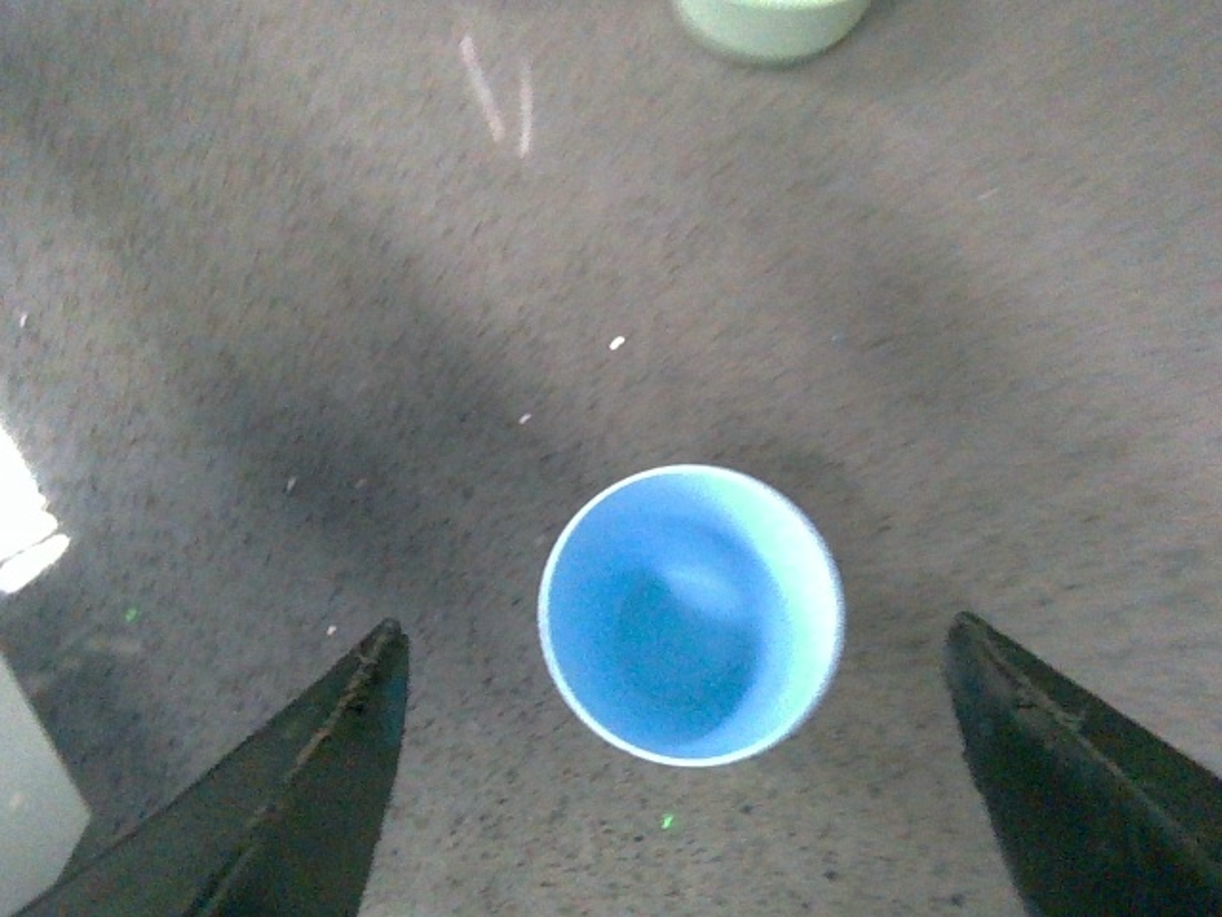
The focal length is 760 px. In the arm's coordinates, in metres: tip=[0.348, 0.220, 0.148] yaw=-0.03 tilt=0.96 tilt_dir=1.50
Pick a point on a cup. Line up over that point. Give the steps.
Cup: at (694, 600)
Where the gripper would land: (612, 729)
Gap right in the picture ≈ 0.033 m
Gap up in the picture ≈ 0.052 m
Picture right, in the arm's axes = (cos(yaw), sin(yaw)) = (cos(-0.03), sin(-0.03)) = (1.000, -0.030)
Picture up, in the arm's axes = (-sin(yaw), cos(yaw)) = (0.030, 1.000)
Move = gap right · picture right + gap up · picture up = 0.033 · (1.000, -0.030) + 0.052 · (0.030, 1.000) = (0.035, 0.051) m
Target = tip + move = (0.348, 0.220) + (0.035, 0.051) = (0.383, 0.271) m
Distance to move = √(0.035² + 0.051²) = 0.062 m
Lined up before moving (within 0.02 m)? 0.062 ≥ 0.02, so no
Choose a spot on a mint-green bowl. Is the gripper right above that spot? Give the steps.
Mint-green bowl: at (774, 33)
Where the gripper would land: (612, 729)
Gap right in the picture ≈ 0.070 m
Gap up in the picture ≈ 0.306 m
Picture right, in the arm's axes = (cos(yaw), sin(yaw)) = (cos(-0.03), sin(-0.03)) = (1.000, -0.030)
Picture up, in the arm's axes = (-sin(yaw), cos(yaw)) = (0.030, 1.000)
Move = gap right · picture right + gap up · picture up = 0.070 · (1.000, -0.030) + 0.306 · (0.030, 1.000) = (0.079, 0.304) m
Target = tip + move = (0.348, 0.220) + (0.079, 0.304) = (0.427, 0.524) m
Distance to move = √(0.079² + 0.304²) = 0.314 m
Lined up (within 0.02 m)? 0.314 ≥ 0.02, so no
